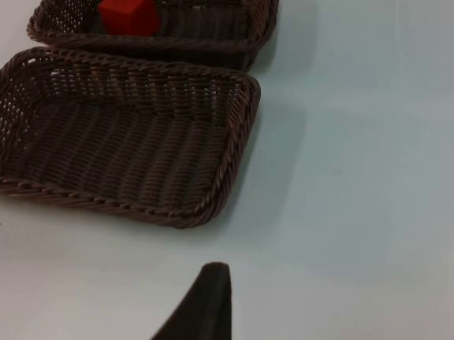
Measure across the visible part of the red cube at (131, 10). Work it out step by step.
True size ≈ 7.0 cm
Edges: (98, 10), (156, 10)
Apparent size = 156 − 98 = 58 px
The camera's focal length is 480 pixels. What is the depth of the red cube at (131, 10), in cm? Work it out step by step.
Distance from the camera = focal length × true size / apparent size = 480 × 7.0 / 58 = 57.9 cm
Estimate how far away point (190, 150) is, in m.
0.504
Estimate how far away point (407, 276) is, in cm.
41.1
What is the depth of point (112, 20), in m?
0.597
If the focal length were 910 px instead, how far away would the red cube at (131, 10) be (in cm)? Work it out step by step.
Distance from the camera = focal length × true size / apparent size = 910 × 7.0 / 58 = 109.8 cm
